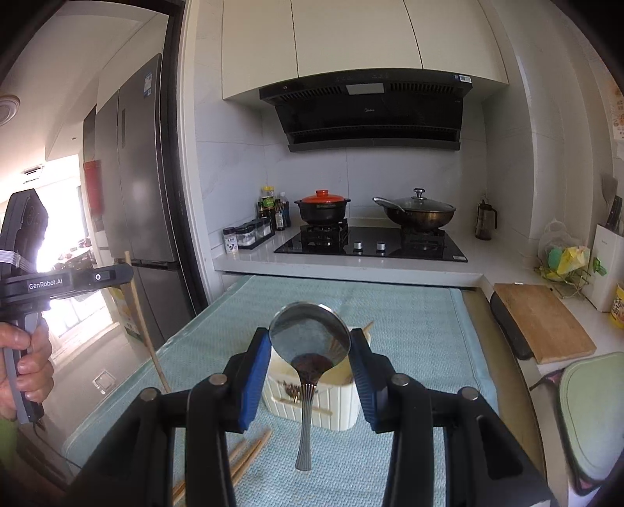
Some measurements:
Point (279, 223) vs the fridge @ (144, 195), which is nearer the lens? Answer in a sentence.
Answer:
The fridge @ (144, 195) is nearer.
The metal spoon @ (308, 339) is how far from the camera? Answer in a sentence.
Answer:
That's 11.1 centimeters.
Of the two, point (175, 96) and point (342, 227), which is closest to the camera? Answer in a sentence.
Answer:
Point (175, 96) sits closer.
